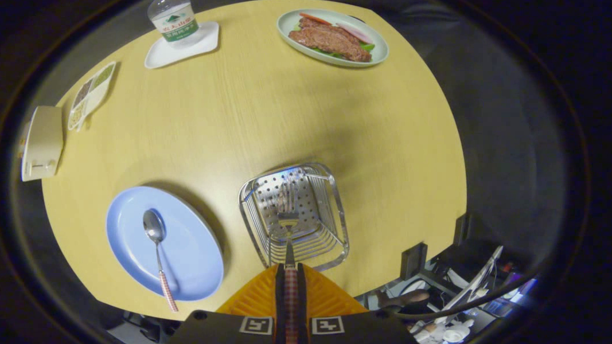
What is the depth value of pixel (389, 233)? Approximately 27.4 centimetres
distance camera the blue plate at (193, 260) Approximately 20.4 centimetres
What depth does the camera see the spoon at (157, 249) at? Approximately 18.4 centimetres
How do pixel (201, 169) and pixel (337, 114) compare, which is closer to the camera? Pixel (201, 169)
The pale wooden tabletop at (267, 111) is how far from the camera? Approximately 23.7 centimetres
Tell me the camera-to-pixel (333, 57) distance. Approximately 23.0 centimetres
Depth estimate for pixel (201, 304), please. Approximately 20.5 centimetres
